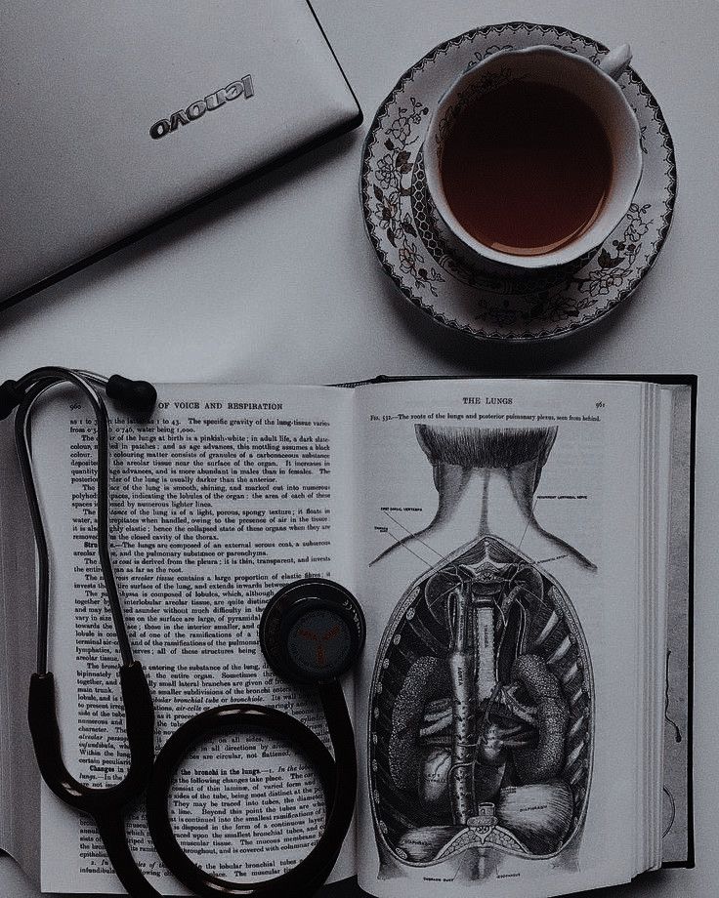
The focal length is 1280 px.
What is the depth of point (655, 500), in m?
0.57
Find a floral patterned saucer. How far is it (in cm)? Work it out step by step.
Pixel: (428, 236)
Opposite edges: (372, 122), (633, 289)
Size in pixels = √((633 − 372)² + (289 − 122)²) = 310 px
Physical size ≈ 13.9 cm
Depth = focal length × physical size / size in pixels = 1280 × 13.9 / 310 = 57.4 cm
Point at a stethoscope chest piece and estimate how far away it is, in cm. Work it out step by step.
Pixel: (312, 632)
Opposite edges: (276, 673), (347, 590)
Size in pixels = √((347 − 276)² + (673 − 590)²) = 109 px
Physical size ≈ 4.8 cm
Depth = focal length × physical size / size in pixels = 1280 × 4.8 / 109 = 56.4 cm
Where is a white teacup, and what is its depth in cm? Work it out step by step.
Pixel: (582, 89)
Opposite edges: (479, 261), (625, 44)
Size in pixels = √((625 − 479)² + (261 − 44)²) = 262 px
Physical size ≈ 11.2 cm
Depth = focal length × physical size / size in pixels = 1280 × 11.2 / 262 = 54.7 cm
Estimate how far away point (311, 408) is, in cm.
57.2
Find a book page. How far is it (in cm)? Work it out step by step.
Pixel: (193, 611)
Opposite edges: (174, 892), (205, 385)
Size in pixels = √((205 − 174)² + (892 − 385)²) = 508 px
Physical size ≈ 22.9 cm
Depth = focal length × physical size / size in pixels = 1280 × 22.9 / 508 = 57.7 cm
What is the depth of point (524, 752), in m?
0.57
